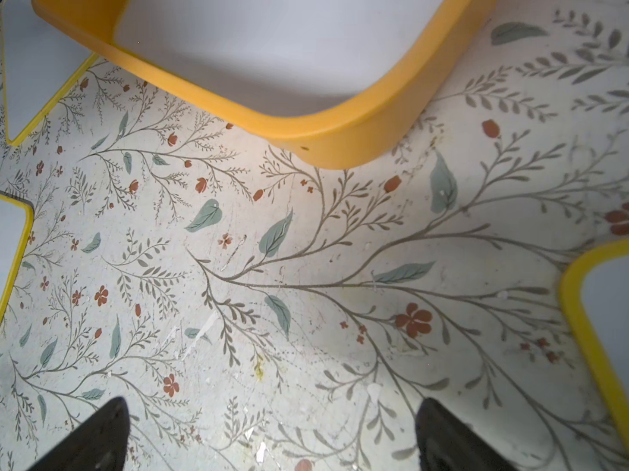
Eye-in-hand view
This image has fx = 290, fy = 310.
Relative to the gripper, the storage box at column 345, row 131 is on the right.
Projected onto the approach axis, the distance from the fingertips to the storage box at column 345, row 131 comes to 5 centimeters.
